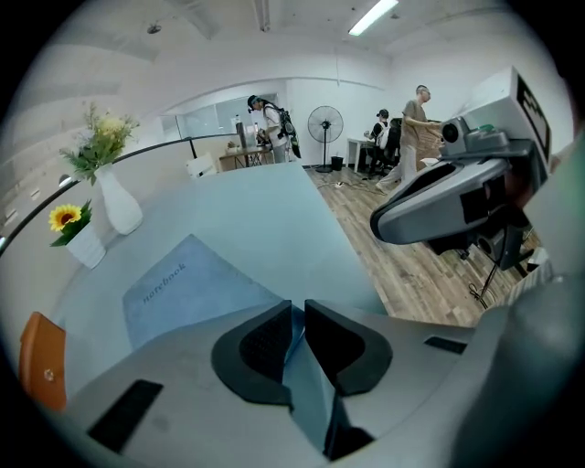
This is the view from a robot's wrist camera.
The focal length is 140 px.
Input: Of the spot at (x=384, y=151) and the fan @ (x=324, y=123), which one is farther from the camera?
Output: the fan @ (x=324, y=123)
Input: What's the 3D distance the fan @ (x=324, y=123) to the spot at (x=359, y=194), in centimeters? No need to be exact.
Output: 184 cm
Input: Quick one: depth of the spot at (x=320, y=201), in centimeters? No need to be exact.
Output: 28 cm
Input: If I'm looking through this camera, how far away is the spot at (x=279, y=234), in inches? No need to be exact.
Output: 8 in
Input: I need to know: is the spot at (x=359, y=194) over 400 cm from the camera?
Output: nope
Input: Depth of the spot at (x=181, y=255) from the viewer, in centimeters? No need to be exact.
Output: 16 cm
